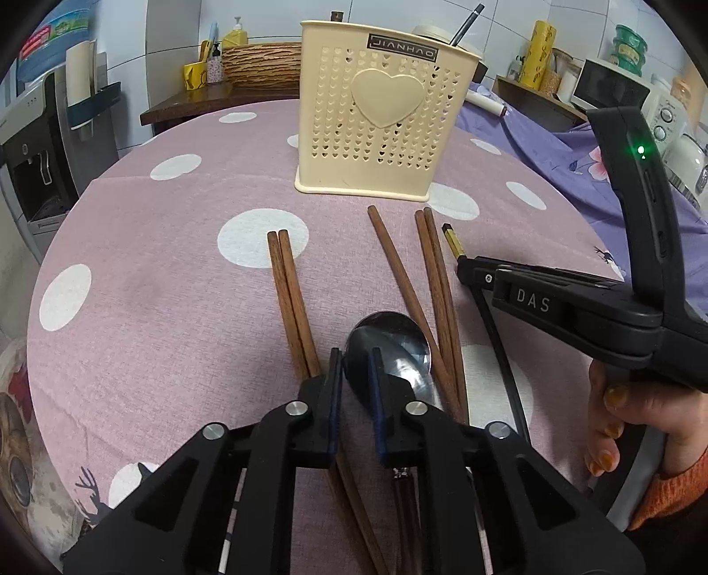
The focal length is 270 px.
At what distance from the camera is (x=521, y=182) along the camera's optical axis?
0.369 m

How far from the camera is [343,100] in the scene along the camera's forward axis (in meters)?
0.173

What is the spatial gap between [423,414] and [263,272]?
134 millimetres

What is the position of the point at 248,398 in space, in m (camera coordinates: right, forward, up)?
(-0.052, 0.118, -0.055)

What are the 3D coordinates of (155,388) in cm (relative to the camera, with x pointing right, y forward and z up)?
(-10.6, 10.9, -5.5)

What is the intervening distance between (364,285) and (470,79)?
0.187 m

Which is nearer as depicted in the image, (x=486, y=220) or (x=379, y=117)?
(x=379, y=117)

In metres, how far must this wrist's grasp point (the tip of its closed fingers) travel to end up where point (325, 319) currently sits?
0.033

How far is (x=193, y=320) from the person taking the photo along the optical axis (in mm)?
140

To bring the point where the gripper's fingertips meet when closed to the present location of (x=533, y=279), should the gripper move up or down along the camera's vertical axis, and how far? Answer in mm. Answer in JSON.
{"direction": "up", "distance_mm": 37}

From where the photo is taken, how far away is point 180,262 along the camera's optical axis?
165mm

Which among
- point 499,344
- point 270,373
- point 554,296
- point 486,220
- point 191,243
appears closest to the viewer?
point 554,296

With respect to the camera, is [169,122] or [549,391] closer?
[549,391]

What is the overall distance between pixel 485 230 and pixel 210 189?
0.271 meters

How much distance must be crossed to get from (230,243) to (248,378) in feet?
0.340

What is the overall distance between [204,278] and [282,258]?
0.055m

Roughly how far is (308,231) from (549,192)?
44.7 centimetres

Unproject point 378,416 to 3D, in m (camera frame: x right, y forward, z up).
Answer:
(0.007, 0.077, -0.041)

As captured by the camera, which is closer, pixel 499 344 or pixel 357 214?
pixel 499 344

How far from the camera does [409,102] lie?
17.5cm

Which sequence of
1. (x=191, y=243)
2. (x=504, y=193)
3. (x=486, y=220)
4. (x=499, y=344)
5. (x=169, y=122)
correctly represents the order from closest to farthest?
(x=499, y=344) → (x=191, y=243) → (x=486, y=220) → (x=504, y=193) → (x=169, y=122)

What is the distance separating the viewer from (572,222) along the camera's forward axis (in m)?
0.319

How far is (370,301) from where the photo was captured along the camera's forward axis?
16.8cm

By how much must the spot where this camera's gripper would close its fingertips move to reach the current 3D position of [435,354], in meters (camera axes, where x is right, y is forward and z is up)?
(0.046, 0.016, -0.004)

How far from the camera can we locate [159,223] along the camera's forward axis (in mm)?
188

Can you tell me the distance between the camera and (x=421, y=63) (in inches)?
5.82

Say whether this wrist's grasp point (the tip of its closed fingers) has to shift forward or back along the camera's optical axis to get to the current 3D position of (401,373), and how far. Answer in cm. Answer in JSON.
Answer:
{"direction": "back", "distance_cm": 2.0}
